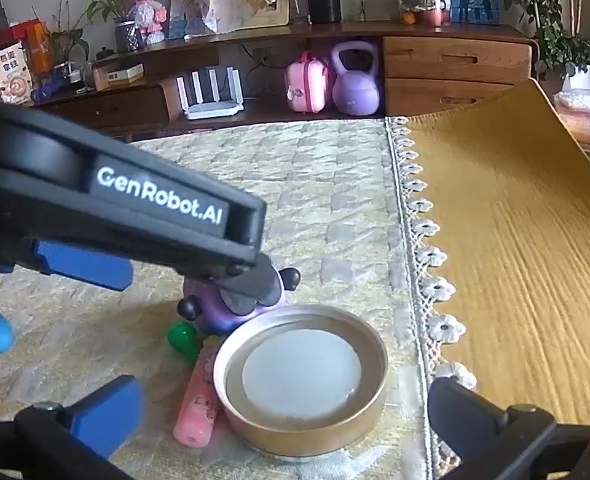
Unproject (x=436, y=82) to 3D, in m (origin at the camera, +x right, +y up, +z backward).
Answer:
(0.459, 0.518, -1.393)

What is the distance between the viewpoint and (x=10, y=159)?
0.07 m

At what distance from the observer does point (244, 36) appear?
5.153 ft

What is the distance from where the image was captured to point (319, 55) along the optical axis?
157.8 centimetres

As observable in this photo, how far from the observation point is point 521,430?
7.5cm

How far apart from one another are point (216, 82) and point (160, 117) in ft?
0.88

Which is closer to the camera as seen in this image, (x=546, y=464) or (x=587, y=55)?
(x=546, y=464)

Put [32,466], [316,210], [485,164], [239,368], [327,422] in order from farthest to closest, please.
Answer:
[485,164] → [316,210] → [239,368] → [327,422] → [32,466]

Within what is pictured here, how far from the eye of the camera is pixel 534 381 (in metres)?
0.19

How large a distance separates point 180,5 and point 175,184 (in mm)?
1976

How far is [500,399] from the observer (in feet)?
0.62

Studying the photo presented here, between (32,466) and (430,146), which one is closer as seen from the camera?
(32,466)

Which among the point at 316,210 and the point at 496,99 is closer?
the point at 316,210

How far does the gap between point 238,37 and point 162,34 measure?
46.8cm

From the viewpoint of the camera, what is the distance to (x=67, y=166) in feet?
0.28

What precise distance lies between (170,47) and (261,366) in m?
1.71

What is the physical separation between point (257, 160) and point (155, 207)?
1.188 ft

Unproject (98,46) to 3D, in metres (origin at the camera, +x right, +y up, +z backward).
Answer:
(-0.941, 0.950, -1.936)

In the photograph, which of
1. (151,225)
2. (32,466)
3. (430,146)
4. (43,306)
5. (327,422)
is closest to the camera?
(32,466)

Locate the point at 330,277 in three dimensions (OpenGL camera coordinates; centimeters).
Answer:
(2.2, -2.3, -28.1)

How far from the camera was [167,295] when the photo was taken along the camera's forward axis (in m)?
0.28

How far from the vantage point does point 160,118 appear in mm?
1734

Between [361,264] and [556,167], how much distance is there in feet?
0.73
